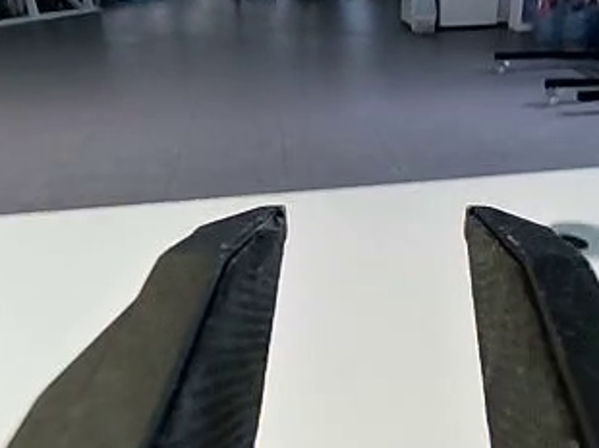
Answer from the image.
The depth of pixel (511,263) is 72 mm.
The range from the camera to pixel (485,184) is 499 mm.
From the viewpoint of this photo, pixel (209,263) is 76 mm away.
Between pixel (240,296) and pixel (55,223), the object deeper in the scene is pixel (55,223).
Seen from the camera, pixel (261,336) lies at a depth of 83 mm.
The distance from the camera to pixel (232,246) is 79 mm.
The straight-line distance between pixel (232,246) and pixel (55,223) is 436 mm.
